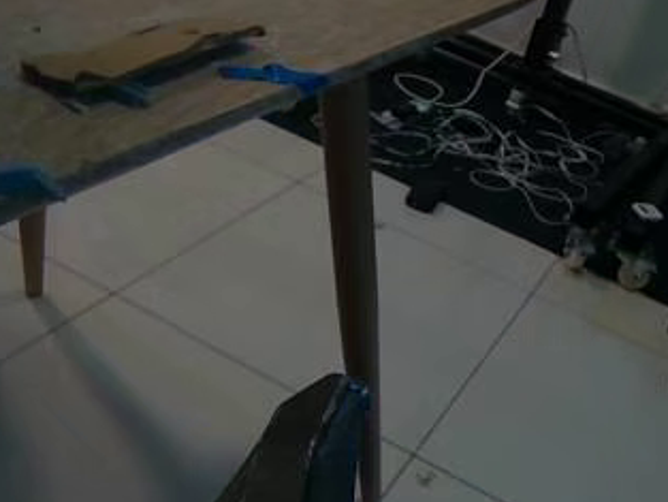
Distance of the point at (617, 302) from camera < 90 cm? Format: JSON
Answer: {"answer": false}
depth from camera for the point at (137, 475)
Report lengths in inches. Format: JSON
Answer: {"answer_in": 42.5}
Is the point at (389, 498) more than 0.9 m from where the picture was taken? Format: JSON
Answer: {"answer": true}
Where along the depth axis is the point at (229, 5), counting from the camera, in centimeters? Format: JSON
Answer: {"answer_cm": 62.8}
